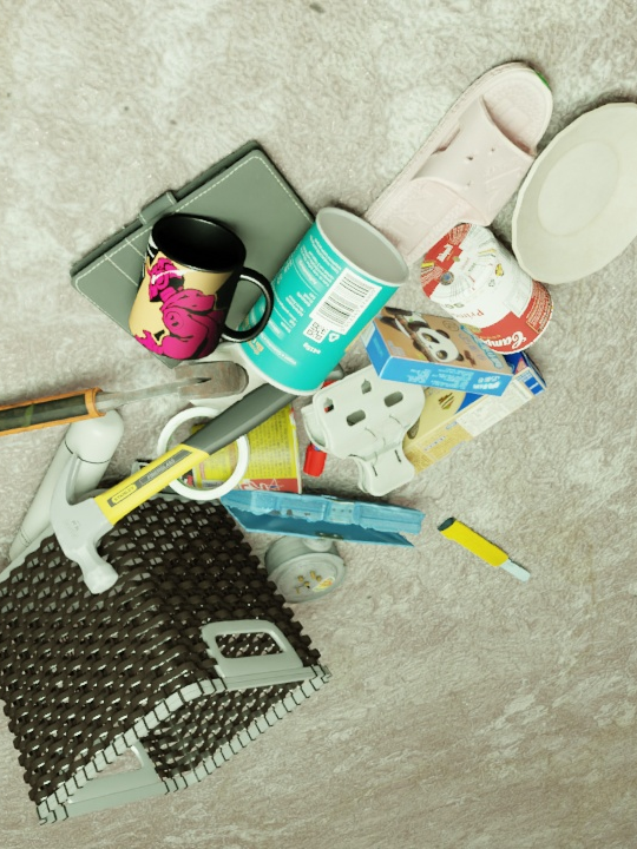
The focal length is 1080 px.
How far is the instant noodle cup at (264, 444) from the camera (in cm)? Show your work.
Opposite edges: (186, 476), (302, 475)
Actual size across the view ≈ 12.4 cm
Apparent size = √((302 - 186)² + (476 - 475)²) = 116 px
Depth = focal length × actual size / apparent size = 1080 × 12.4 / 116 = 115.4 cm
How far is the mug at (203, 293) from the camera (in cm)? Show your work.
Opposite edges: (190, 214), (190, 360)
Actual size across the view ≈ 12.8 cm
Apparent size = 360 - 214 = 146 px
Depth = focal length × actual size / apparent size = 1080 × 12.8 / 146 = 94.7 cm
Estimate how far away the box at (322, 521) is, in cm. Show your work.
Opposite edges: (225, 507), (421, 526)
Actual size across the view ≈ 23.0 cm
Apparent size = √((421 - 225)² + (526 - 507)²) = 197 px
Depth = focal length × actual size / apparent size = 1080 × 23.0 / 197 = 126.1 cm
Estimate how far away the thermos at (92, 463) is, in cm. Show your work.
Opposite edges: (82, 421), (13, 560)
Actual size across the view ≈ 16.3 cm
Apparent size = √((82 - 13)² + (560 - 421)²) = 155 px
Depth = focal length × actual size / apparent size = 1080 × 16.3 / 155 = 113.6 cm
